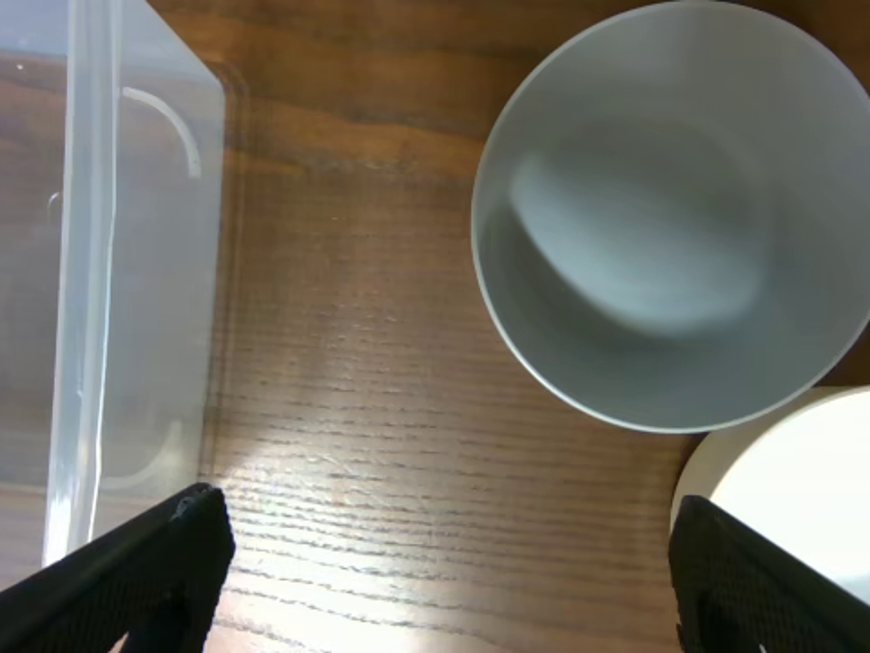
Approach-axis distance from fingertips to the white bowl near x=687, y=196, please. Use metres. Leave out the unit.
0.138

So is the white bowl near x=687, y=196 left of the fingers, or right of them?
right

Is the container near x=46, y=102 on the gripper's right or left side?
left

